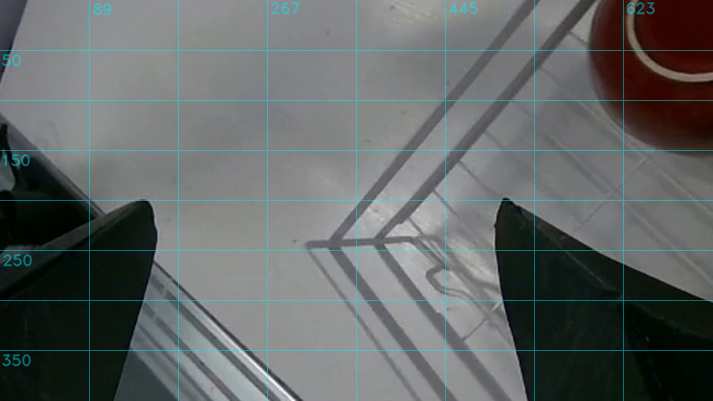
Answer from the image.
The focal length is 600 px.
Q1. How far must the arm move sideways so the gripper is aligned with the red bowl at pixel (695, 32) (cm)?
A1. About 16.0 cm right.

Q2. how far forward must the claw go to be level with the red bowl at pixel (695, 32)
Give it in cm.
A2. 12.5 cm or so.

